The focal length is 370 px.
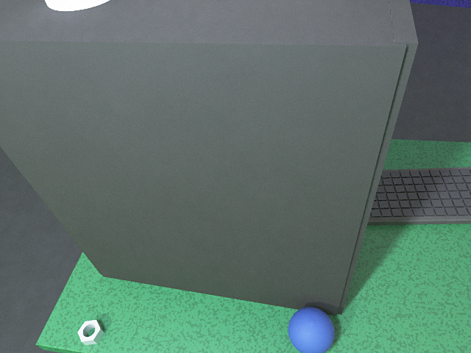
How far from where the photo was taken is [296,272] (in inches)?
19.95

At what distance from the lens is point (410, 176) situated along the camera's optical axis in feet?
2.429

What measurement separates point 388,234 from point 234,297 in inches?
11.85

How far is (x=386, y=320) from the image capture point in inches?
22.52

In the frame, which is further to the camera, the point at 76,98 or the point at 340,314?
the point at 340,314

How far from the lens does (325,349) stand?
51.5 cm

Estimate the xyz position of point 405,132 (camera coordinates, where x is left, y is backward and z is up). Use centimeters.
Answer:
(-84.8, -183.7, 21.8)

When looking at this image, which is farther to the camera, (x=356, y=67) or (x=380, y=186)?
(x=380, y=186)

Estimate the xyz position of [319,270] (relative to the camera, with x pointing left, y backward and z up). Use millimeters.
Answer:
(-112, -489, -124)

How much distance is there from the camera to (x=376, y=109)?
287mm

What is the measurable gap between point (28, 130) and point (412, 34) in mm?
379

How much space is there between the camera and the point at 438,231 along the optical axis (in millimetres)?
666

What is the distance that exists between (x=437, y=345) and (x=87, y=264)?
23.67 inches

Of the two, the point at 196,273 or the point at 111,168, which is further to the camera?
the point at 196,273

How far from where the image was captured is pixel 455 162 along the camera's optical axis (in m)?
0.770

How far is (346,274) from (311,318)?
0.090 metres

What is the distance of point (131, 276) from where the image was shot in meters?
0.645
